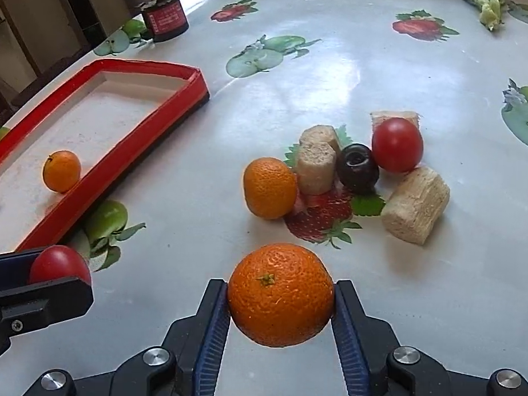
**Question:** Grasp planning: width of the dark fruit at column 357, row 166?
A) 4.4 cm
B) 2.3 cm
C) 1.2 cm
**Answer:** B

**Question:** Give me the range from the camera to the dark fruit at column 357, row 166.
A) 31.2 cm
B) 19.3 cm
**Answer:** B

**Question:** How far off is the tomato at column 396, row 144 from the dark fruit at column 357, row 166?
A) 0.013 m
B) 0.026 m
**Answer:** B

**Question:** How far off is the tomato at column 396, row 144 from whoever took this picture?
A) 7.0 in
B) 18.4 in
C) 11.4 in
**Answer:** A

